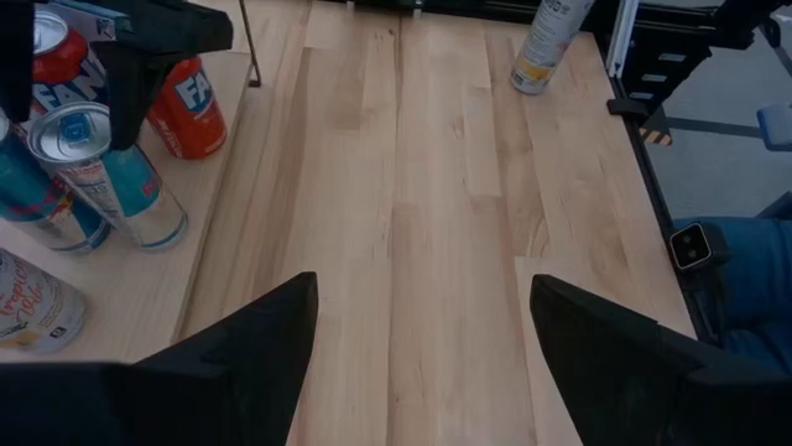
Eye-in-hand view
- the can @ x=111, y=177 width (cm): 5
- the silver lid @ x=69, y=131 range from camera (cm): 26
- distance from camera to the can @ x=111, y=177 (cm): 27
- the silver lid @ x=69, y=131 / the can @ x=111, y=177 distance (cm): 4
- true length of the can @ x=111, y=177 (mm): 134
